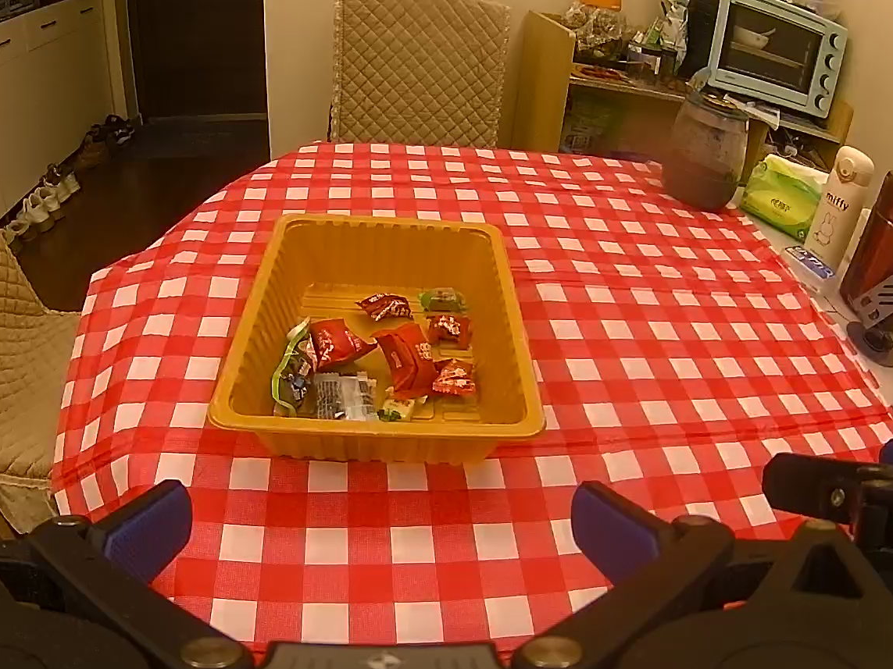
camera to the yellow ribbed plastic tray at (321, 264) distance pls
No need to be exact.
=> Roughly 57 cm.
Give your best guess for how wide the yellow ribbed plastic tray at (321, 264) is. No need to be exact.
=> Roughly 21 cm.
